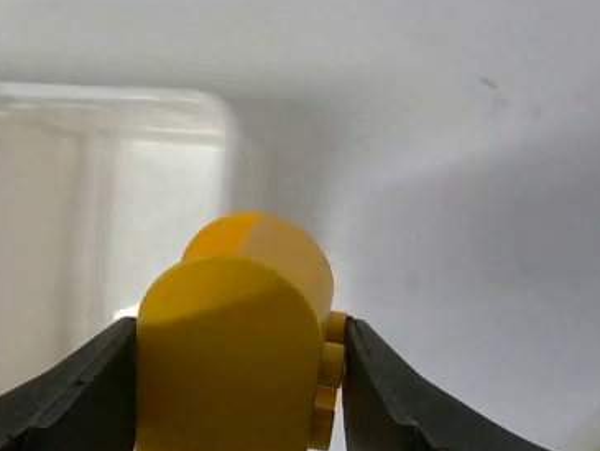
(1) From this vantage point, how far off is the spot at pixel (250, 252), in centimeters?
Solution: 12.9 centimeters
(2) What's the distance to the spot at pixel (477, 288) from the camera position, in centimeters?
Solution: 27.8 centimeters
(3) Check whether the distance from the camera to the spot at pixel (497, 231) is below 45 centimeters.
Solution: Yes
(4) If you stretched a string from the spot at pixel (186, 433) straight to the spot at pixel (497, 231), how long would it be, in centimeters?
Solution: 18.4 centimeters
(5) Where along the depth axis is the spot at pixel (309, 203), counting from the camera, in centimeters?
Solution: 29.4 centimeters
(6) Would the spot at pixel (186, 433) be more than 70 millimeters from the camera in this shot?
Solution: Yes
